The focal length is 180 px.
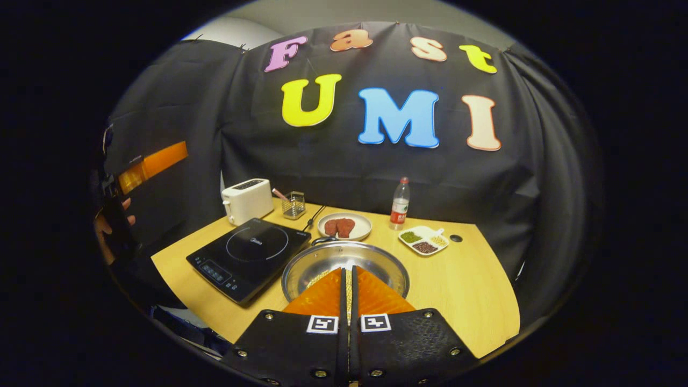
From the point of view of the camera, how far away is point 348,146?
75.4cm

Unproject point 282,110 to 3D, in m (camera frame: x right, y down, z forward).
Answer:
(-0.327, -0.519, 0.754)

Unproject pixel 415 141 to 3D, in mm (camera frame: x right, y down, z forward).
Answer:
(301, -275, 657)

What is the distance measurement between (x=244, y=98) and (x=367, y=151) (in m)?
0.806

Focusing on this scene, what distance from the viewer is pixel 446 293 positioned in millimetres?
319

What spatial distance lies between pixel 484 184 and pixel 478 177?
1.93 inches

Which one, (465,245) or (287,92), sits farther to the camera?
(287,92)

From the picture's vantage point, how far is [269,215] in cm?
73.5

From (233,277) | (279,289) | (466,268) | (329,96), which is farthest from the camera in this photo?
(329,96)

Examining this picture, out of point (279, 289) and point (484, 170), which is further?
point (484, 170)

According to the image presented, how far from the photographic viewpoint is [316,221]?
715 mm

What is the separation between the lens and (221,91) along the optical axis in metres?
0.662

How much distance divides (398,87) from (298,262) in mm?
850

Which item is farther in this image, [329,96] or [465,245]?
[329,96]

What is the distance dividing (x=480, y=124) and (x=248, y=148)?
120.7 centimetres

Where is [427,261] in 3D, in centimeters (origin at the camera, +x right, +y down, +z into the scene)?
(25.6, 22.5, 46.0)

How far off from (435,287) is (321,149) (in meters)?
0.778

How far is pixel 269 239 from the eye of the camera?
46.6cm

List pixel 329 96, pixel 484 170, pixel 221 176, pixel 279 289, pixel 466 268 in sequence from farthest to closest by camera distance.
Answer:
pixel 221 176
pixel 329 96
pixel 484 170
pixel 466 268
pixel 279 289

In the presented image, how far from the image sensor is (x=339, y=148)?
2.520 feet

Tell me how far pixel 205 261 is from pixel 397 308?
18.45 inches

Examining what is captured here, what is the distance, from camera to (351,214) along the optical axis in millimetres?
735

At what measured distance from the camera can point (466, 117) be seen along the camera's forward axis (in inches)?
21.27
